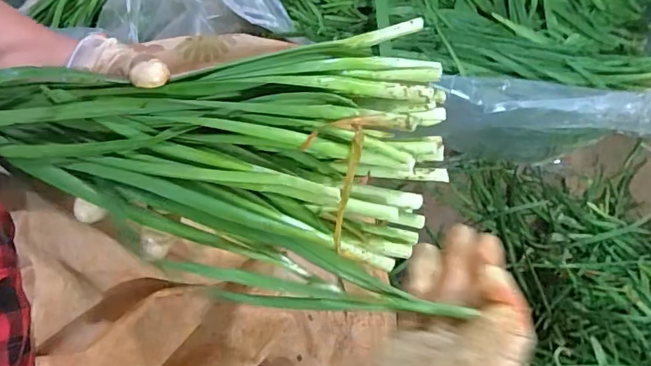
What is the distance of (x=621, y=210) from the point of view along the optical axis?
3.279 feet

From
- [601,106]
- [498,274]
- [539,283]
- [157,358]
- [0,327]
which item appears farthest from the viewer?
[539,283]

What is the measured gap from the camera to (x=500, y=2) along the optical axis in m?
0.566

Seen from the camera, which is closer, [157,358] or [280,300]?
[280,300]

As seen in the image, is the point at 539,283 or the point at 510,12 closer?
the point at 510,12

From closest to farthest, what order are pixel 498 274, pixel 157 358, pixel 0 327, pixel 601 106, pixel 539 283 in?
pixel 0 327, pixel 498 274, pixel 157 358, pixel 601 106, pixel 539 283

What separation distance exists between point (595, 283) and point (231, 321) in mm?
668

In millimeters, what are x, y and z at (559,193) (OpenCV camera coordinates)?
(432, 17, 969)

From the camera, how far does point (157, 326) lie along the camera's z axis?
0.370 meters

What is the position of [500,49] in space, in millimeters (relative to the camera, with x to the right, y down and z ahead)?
(188, -146, 551)

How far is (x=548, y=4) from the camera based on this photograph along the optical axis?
1.962ft

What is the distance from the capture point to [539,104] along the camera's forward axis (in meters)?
0.528

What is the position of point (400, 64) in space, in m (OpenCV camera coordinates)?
(0.042, -0.069, 0.288)

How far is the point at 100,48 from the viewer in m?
0.354

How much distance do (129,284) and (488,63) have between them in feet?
1.390

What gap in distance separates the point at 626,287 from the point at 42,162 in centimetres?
90.9

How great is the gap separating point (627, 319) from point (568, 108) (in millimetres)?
489

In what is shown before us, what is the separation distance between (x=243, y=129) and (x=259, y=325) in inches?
11.10

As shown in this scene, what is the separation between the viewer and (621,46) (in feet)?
2.114

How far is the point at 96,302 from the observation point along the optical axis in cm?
34.1

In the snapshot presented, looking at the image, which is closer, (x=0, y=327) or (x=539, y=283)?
(x=0, y=327)

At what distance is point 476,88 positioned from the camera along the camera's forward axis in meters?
0.517

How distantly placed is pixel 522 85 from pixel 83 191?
44.0 cm
